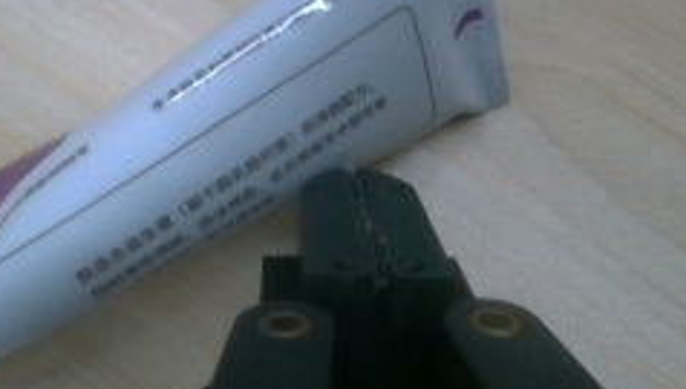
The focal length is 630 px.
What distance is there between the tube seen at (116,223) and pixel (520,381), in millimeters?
approximately 68 mm

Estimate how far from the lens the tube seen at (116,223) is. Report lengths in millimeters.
approximately 101 mm

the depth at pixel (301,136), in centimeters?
approximately 10 cm

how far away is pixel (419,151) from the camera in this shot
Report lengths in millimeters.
approximately 127 mm

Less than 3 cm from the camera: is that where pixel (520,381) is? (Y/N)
N

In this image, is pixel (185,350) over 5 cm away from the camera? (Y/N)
Y

